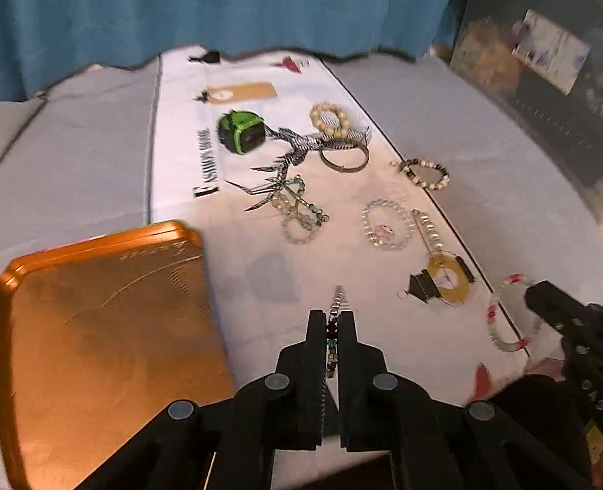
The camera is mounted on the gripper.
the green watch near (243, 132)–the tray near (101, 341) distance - 26.5 cm
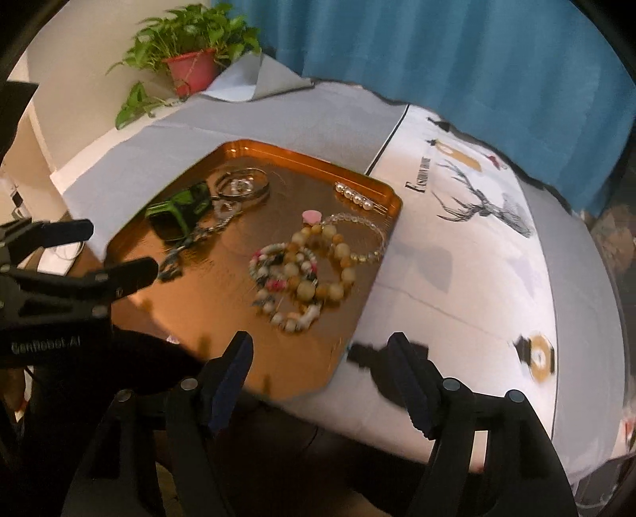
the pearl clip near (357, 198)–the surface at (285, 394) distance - 20.8 cm
